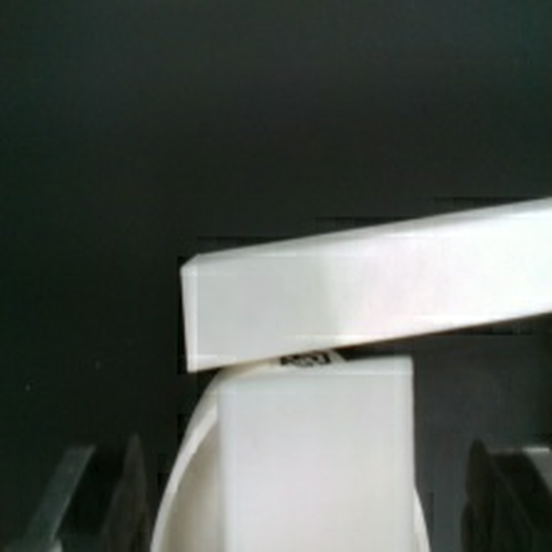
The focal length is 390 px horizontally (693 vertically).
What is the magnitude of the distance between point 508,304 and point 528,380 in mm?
46

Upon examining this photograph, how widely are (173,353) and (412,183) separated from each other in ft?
0.35

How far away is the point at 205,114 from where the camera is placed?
0.16 m

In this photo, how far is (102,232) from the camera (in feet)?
0.51

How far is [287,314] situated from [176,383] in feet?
0.19

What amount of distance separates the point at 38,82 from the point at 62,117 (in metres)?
0.01

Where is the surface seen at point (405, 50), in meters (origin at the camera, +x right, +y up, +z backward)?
(0.051, 0.050, -0.158)

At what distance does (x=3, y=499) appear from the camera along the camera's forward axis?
6.34 inches

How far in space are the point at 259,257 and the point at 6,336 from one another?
0.11 metres

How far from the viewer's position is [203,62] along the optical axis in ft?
0.51

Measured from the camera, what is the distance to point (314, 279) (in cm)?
13.0

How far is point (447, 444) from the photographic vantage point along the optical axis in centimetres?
16.6

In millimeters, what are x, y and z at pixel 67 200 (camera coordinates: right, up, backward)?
(-84, 16, -155)

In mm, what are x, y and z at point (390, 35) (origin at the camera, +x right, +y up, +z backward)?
(45, 53, -157)

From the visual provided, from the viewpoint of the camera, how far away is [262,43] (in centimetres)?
15.5

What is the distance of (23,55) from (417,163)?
158 mm

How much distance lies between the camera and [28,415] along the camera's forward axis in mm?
160

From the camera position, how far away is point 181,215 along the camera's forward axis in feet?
0.52
